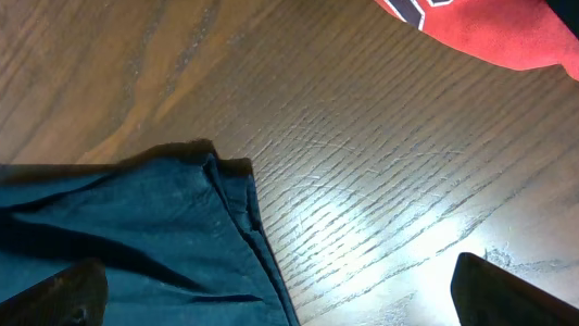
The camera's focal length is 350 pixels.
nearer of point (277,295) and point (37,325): Point (37,325).
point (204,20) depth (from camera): 17.9 cm.
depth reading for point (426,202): 20.0 cm.
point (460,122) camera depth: 18.3 cm.
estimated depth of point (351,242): 21.4 cm.
